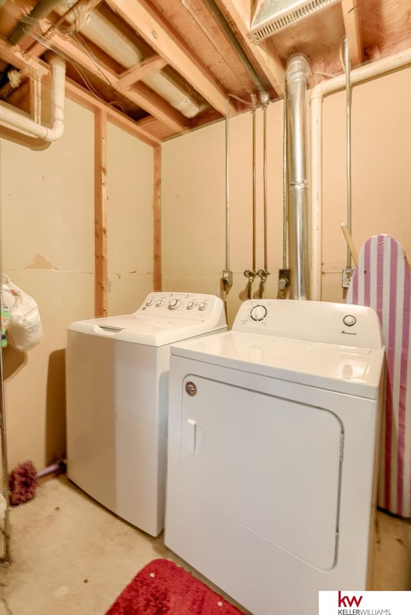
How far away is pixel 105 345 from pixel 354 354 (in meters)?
1.06

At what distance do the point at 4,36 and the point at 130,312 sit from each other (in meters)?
1.58

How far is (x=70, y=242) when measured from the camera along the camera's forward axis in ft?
5.51

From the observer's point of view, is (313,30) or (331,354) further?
(313,30)

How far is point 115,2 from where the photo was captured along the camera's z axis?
44.6 inches

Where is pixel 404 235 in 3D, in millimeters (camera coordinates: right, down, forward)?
(1040, -375, 1438)

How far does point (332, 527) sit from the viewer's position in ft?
2.49

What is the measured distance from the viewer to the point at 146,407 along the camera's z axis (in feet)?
3.84

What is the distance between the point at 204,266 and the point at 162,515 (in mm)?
1511

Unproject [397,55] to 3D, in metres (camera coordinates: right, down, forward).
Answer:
(0.97, -1.27, 1.38)

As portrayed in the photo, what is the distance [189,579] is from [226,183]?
2109mm

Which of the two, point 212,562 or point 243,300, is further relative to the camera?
point 243,300

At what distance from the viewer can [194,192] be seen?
82.6 inches

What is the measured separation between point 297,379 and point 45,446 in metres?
1.56

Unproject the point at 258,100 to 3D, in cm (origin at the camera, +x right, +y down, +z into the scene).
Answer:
(35, -138, 183)

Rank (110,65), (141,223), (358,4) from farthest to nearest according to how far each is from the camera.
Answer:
(141,223)
(110,65)
(358,4)

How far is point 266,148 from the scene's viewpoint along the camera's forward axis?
5.87 ft

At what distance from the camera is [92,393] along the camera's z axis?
1.36m

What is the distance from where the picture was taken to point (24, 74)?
1.42 metres

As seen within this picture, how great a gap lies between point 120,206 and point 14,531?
189 cm

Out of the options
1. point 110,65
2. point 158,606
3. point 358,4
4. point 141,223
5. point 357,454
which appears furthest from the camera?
point 141,223

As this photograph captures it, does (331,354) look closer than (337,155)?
Yes

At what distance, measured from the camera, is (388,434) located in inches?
51.7
